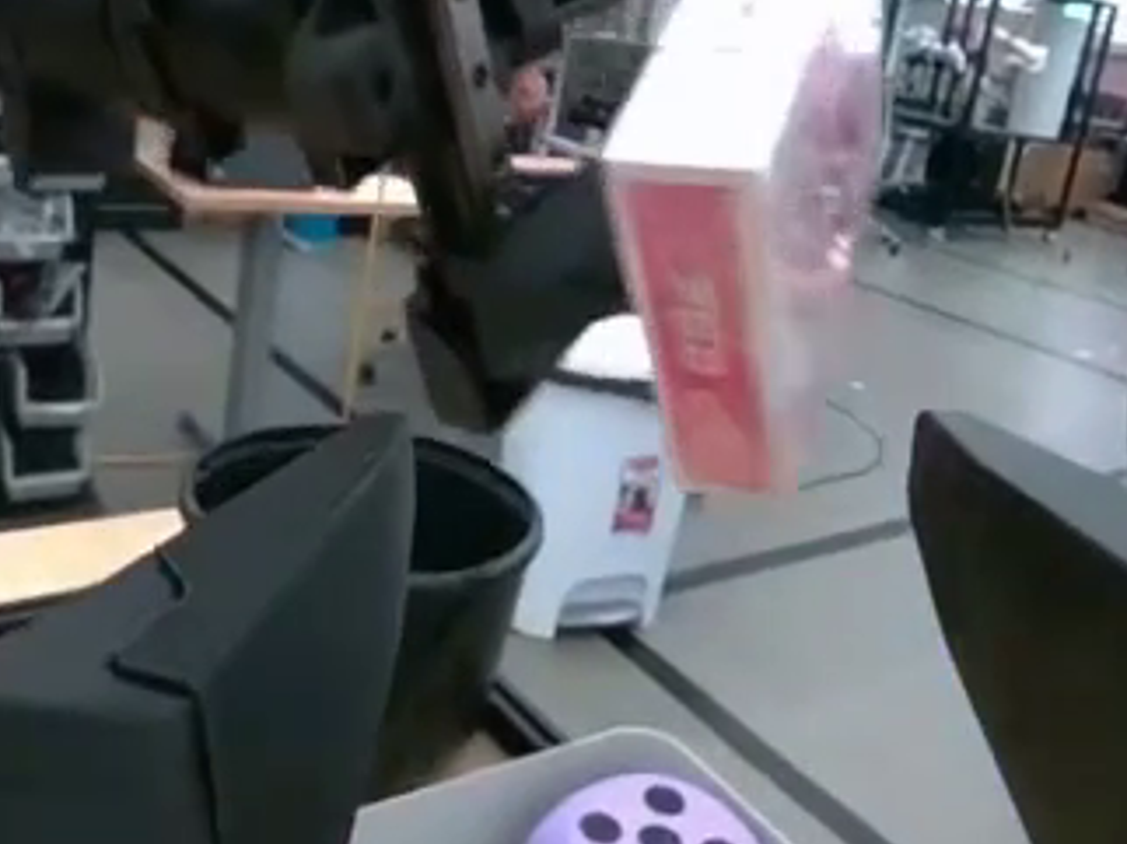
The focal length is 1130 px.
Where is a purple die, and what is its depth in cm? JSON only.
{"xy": [642, 831], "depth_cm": 43.2}
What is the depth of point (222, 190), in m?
2.145
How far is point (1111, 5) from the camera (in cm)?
522.7
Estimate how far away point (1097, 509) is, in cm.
8.1
